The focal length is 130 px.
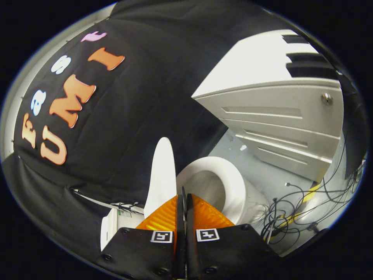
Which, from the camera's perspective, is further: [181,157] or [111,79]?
[181,157]

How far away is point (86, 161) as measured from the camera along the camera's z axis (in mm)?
877

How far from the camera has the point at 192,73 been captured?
0.993 m

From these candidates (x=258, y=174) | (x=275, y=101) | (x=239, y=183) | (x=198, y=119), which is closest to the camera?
(x=275, y=101)

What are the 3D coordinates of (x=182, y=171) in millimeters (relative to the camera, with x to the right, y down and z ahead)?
(-17, 167, 577)

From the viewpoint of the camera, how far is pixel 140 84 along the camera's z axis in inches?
34.56

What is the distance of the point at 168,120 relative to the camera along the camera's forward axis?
107.5cm

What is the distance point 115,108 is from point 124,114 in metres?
0.101

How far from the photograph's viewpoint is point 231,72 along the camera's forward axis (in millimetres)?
276

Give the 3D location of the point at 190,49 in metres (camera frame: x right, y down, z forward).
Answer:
(0.044, -0.952, 0.880)

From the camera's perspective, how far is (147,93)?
927mm

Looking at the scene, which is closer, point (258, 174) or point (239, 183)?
point (239, 183)

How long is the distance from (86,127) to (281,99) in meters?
1.163

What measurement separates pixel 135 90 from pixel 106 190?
47.11 inches

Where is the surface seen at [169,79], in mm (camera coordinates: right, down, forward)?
(-137, -578, 951)

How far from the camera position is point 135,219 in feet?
1.588

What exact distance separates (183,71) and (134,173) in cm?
117.6

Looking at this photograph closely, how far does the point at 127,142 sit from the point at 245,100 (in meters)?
0.979

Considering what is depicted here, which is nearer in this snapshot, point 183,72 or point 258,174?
point 258,174

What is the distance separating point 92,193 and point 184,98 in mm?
1513

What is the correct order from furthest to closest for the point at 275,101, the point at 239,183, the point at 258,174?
the point at 258,174
the point at 239,183
the point at 275,101

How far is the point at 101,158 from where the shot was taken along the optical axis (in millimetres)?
934

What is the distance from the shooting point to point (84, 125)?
0.784 meters
